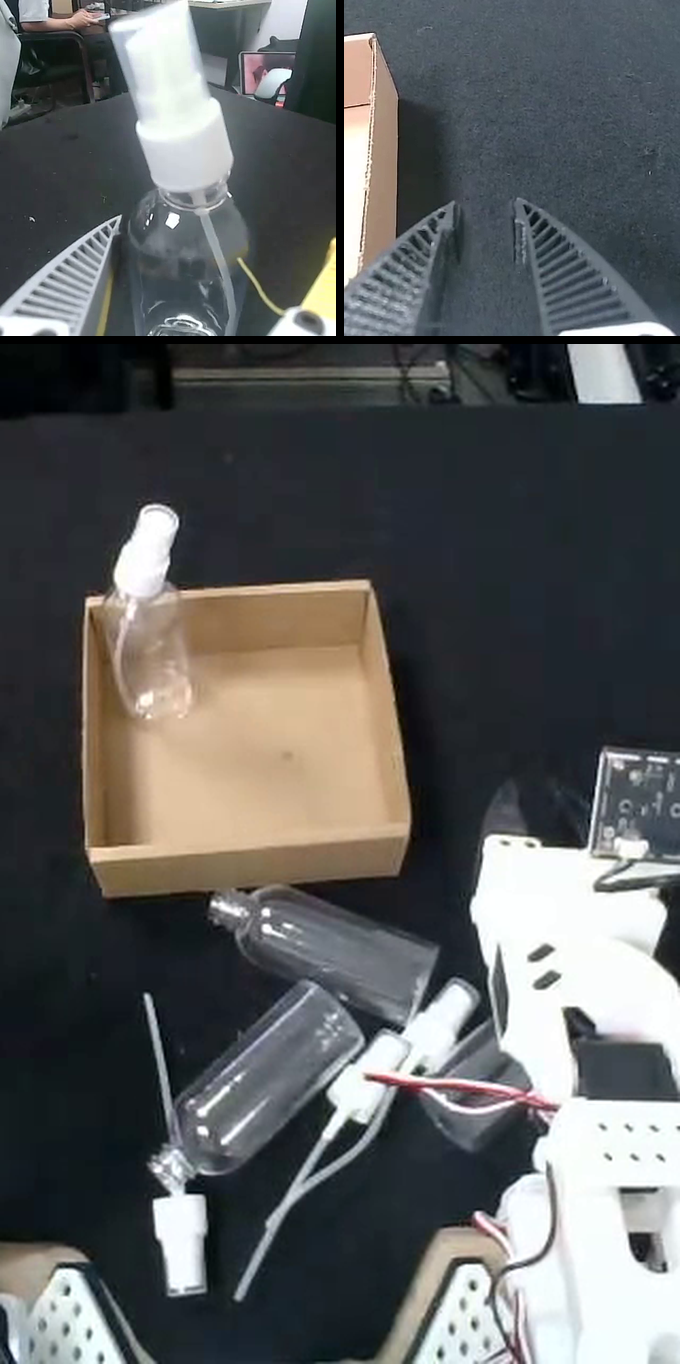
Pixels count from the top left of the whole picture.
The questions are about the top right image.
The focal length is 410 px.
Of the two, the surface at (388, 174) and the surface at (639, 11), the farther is the surface at (639, 11).
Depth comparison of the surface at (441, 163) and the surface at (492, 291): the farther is the surface at (441, 163).
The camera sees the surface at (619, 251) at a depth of 21.0 cm.
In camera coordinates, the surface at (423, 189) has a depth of 24.0 cm.
